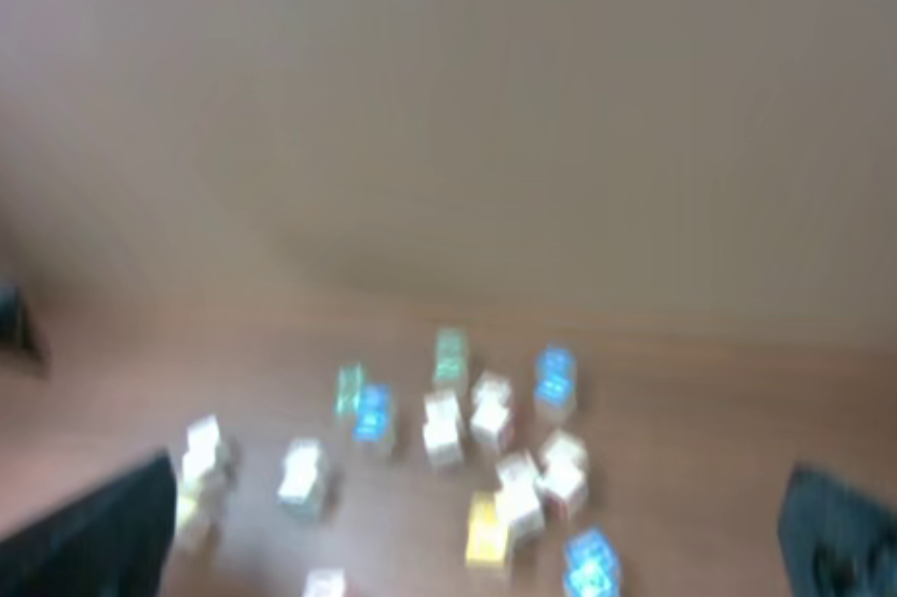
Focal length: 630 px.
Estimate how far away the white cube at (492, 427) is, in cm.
60.4
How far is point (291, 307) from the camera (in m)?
0.815
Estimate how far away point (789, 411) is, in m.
0.551
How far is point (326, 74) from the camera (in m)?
0.600
